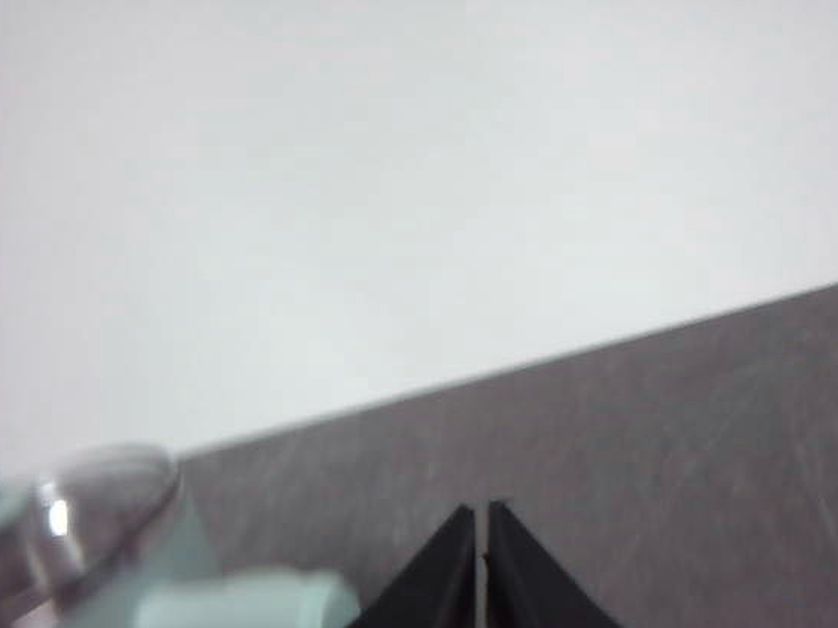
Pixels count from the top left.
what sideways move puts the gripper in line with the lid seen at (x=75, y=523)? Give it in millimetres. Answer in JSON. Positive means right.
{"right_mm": -184}
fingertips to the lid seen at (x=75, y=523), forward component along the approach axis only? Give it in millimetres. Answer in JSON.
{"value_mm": 163}
